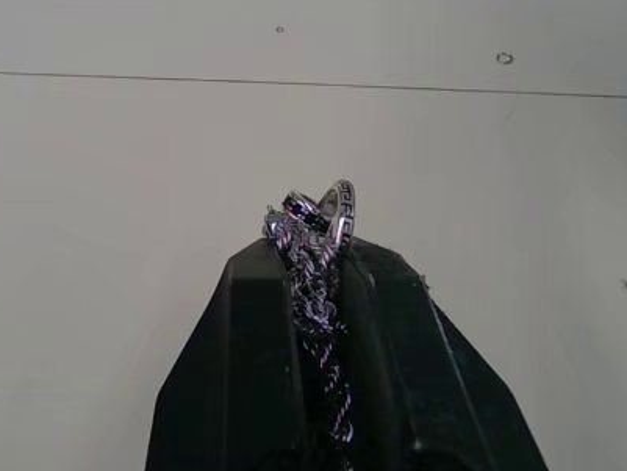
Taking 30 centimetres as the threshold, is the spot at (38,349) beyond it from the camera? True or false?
False
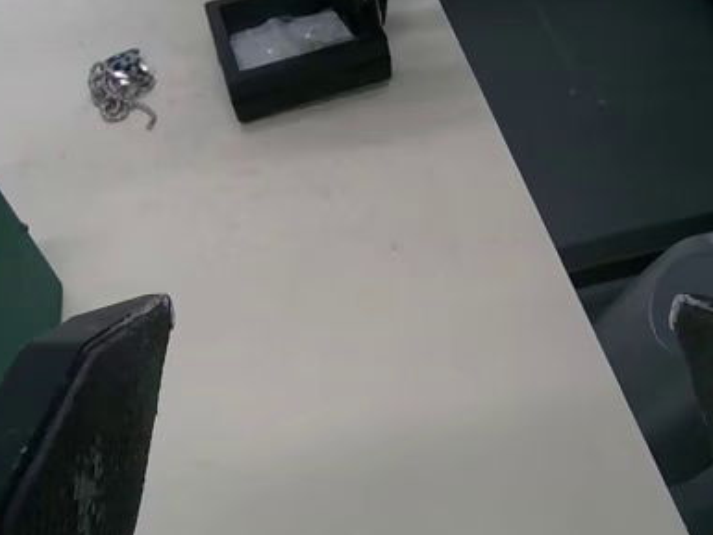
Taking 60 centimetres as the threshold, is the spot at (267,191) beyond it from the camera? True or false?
False
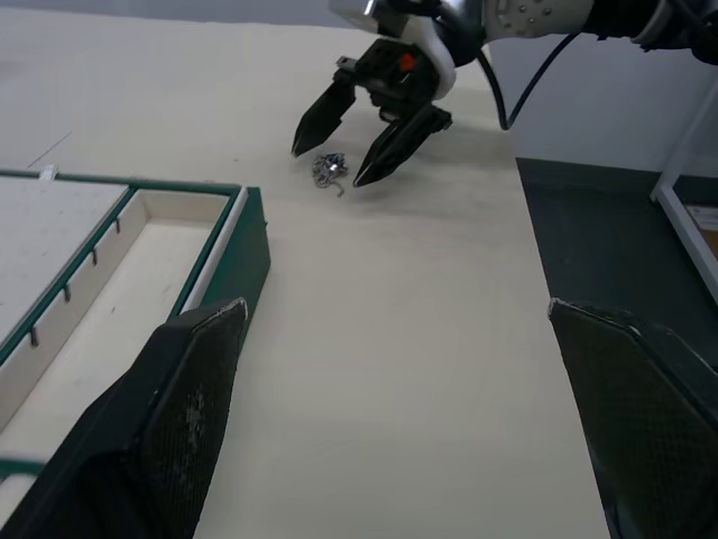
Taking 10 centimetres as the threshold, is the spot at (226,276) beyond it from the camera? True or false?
True
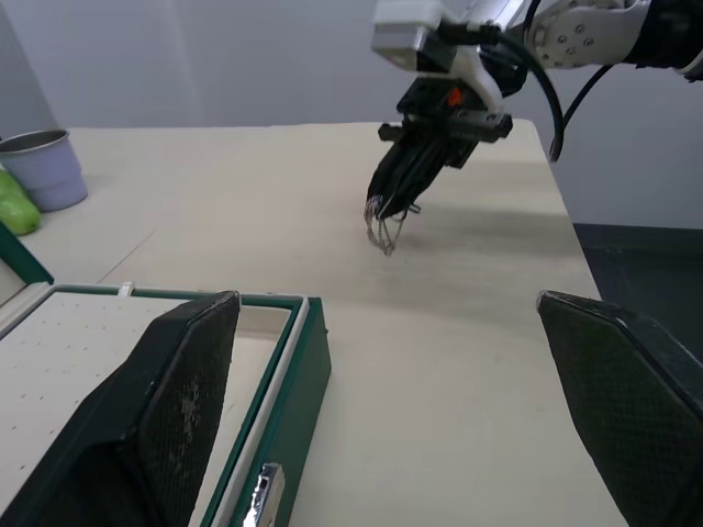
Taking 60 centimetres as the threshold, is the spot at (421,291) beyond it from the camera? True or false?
False
